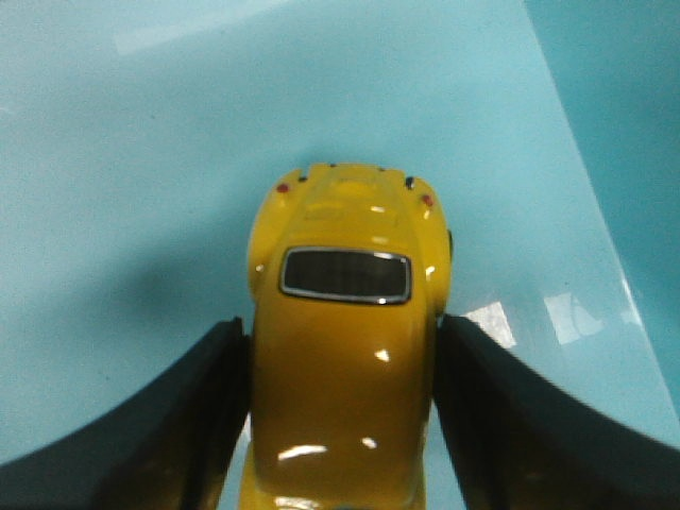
The 3D distance between pixel 335,377 and pixel 444,271 comes to 37 millimeters.
From where the picture was taken, pixel 335,377 is about 102 millimeters away.
From the lens, pixel 45,334 is about 176 millimeters away.
Ranking pixel 444,271 and pixel 532,24 by depth, the farther comes out as pixel 532,24.
